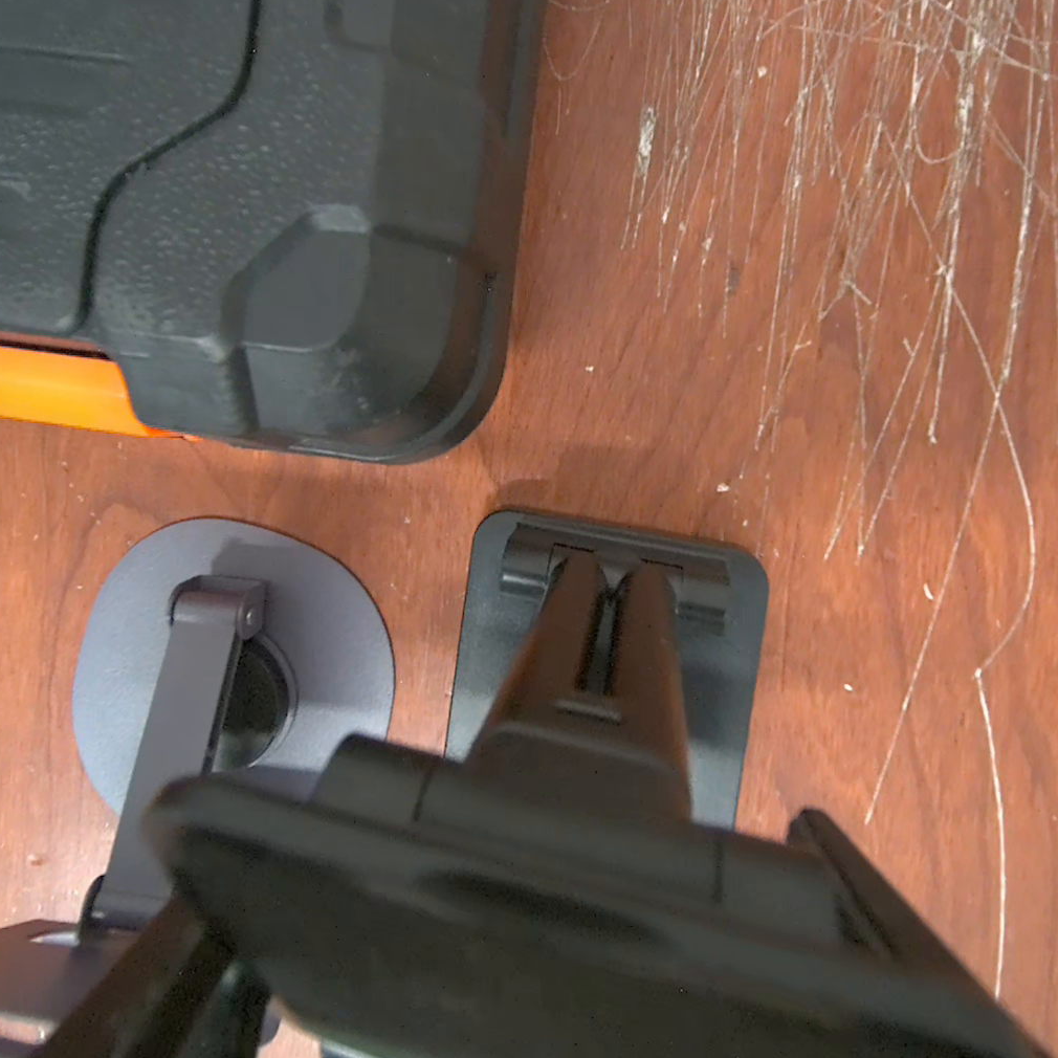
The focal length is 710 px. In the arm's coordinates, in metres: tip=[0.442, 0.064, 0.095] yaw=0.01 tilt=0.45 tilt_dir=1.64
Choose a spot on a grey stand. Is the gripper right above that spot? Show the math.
Grey stand: pixel (233, 619)
Where the gripper would land: (551, 664)
Offset right in the picture ≈ -0.076 m
Offset up in the picture ≈ 0.014 m
Picture right, in the arm's axes = (cos(yaw), sin(yaw)) = (cos(0.01), sin(0.01)) = (1.000, 0.010)
Picture up, in the arm's axes = (-sin(yaw), cos(yaw)) = (-0.010, 1.000)
Move = offset right × picture right + offset up × picture up = -0.076 × (1.000, 0.010) + 0.014 × (-0.010, 1.000) = (-0.076, 0.013) m
New position = tip + move = (0.442, 0.064) + (-0.076, 0.013) = (0.366, 0.077) m
Length of the move = √((-0.076)² + 0.013²) = 0.077 m
Lined up (within 0.02 m)? 0.077 ≥ 0.02, so no
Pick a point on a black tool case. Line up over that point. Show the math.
Black tool case: pixel (114, 95)
Where the gripper would land: (551, 664)
Offset right in the picture ≈ -0.062 m
Offset up in the picture ≈ 0.099 m
Picture right, in the arm's axes = (cos(yaw), sin(yaw)) = (cos(0.01), sin(0.01)) = (1.000, 0.010)
Picture up, in the arm's axes = (-sin(yaw), cos(yaw)) = (-0.010, 1.000)
Move = offset right × picture right + offset up × picture up = -0.062 × (1.000, 0.010) + 0.099 × (-0.010, 1.000) = (-0.063, 0.098) m
New position = tip + move = (0.442, 0.064) + (-0.063, 0.098) = (0.379, 0.162) m
Length of the move = √((-0.063)² + 0.098²) = 0.117 m
Lined up already (within 0.02 m)? 0.117 ≥ 0.02, so no
